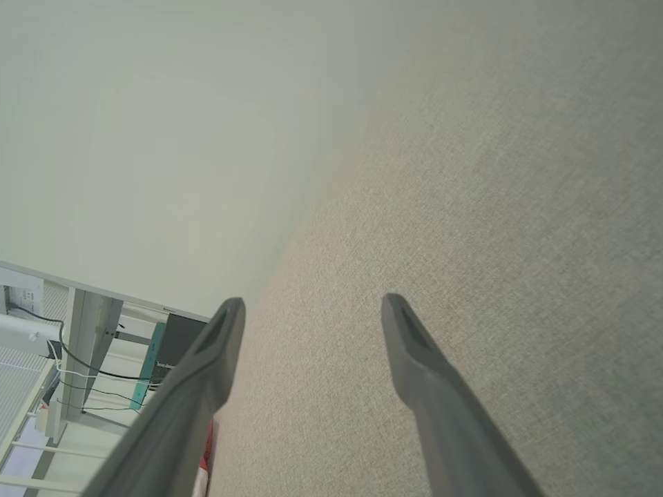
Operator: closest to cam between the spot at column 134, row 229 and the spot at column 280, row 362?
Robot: spot at column 280, row 362
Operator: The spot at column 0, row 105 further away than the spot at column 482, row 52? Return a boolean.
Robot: true
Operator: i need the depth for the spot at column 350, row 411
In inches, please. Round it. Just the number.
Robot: 9
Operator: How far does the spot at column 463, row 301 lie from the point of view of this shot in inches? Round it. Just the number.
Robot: 7
